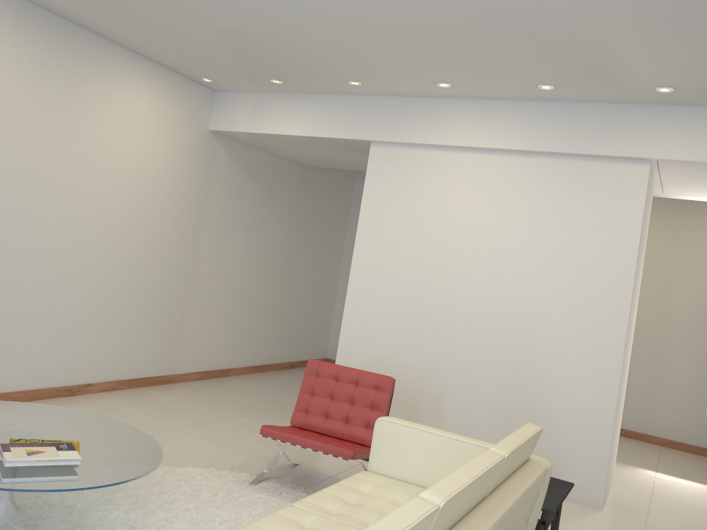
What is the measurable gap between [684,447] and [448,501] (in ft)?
23.5

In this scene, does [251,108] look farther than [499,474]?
Yes

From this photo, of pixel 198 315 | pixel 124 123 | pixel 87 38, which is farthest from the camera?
pixel 198 315

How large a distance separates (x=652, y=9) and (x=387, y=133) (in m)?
2.95

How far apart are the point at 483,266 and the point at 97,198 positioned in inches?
138

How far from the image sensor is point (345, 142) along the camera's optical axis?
6.55m

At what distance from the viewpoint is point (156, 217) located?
21.8 ft

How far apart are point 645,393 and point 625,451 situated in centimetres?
108

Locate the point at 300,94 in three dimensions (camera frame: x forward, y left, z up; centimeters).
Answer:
(664, 54, 173)

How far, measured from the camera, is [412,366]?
599cm

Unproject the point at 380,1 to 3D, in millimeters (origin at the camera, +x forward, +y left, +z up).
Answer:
(4009, -166, 1623)

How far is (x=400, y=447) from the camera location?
371 centimetres

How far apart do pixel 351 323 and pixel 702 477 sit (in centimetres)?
396

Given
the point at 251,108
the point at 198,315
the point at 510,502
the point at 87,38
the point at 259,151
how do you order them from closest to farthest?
the point at 510,502
the point at 87,38
the point at 251,108
the point at 198,315
the point at 259,151

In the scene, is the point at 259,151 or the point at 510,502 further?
the point at 259,151

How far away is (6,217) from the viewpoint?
5226mm

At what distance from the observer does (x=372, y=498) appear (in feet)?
11.0

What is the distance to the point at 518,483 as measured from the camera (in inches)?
116

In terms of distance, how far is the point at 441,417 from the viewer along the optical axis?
5.83 meters

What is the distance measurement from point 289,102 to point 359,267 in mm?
1861

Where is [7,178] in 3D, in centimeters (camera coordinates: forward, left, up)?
(518, 270, 68)

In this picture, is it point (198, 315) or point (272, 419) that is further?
point (198, 315)

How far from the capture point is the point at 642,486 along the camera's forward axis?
6.11 m
